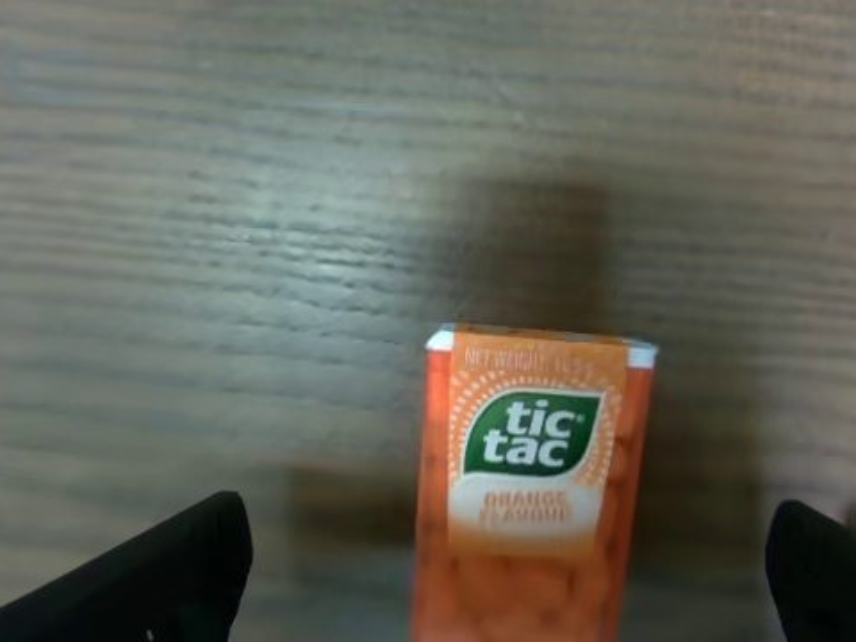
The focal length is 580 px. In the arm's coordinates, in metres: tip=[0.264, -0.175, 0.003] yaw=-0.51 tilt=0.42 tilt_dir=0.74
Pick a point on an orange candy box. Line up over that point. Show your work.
Orange candy box: at (539, 468)
Spot straight below the gripper: (493, 512)
Offset right in the image ≈ 0.005 m
Offset up in the image ≈ 0.018 m
Image right, in the arm's axes = (cos(yaw), sin(yaw)) = (cos(-0.51), sin(-0.51)) = (0.873, -0.488)
Image up, in the arm's axes = (-sin(yaw), cos(yaw)) = (0.488, 0.873)
Move = offset right * image right + offset up * image up = 0.005 * (0.873, -0.488) + 0.018 * (0.488, 0.873) = (0.013, 0.013) m
Goal = tip + move = (0.264, -0.175) + (0.013, 0.013) = (0.277, -0.162) m
Distance to move = sqrt(0.013^2 + 0.013^2) = 0.018 m
Lined up already (within 0.02 m)? 0.018 < 0.02, so yes
